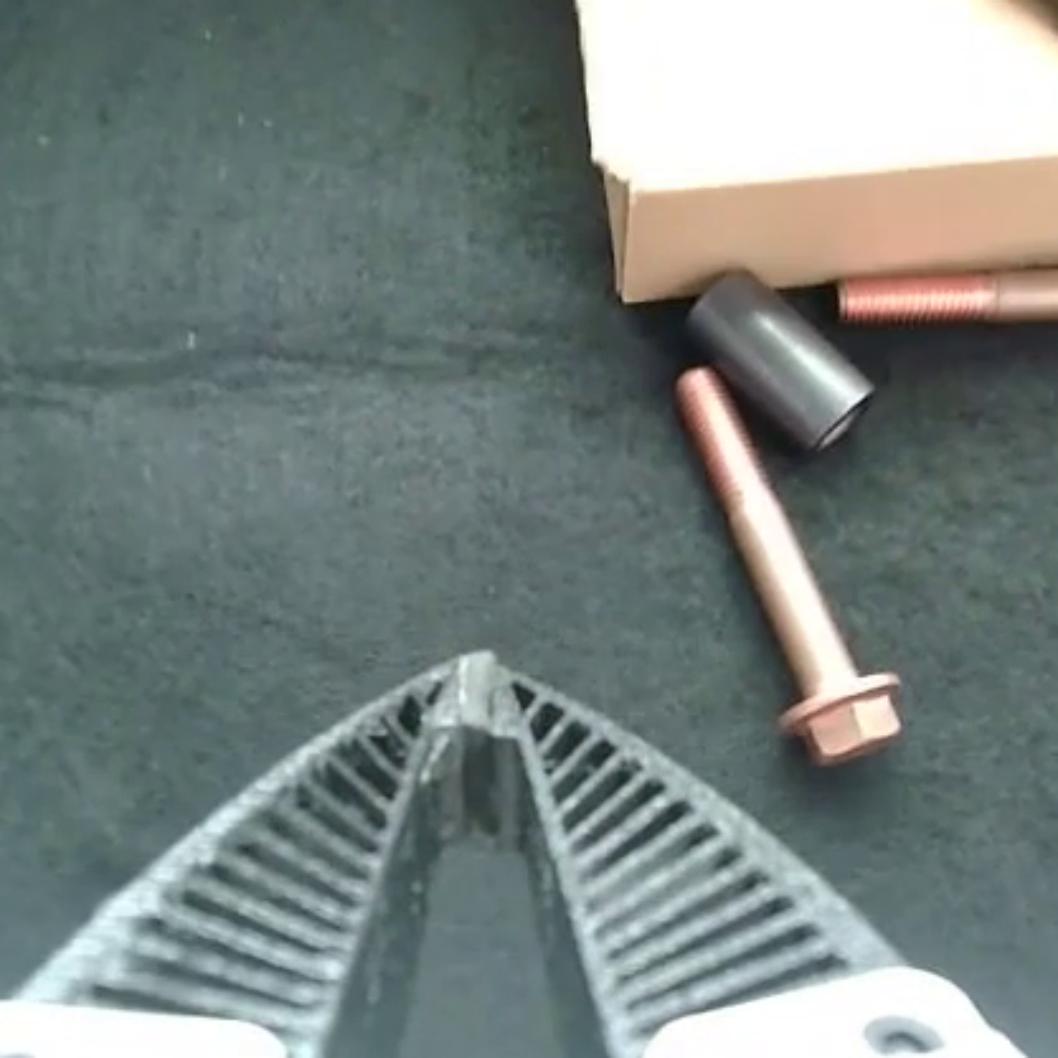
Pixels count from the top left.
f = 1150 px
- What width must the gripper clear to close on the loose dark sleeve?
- 1.9 cm.
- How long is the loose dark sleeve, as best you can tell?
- 3.9 cm.
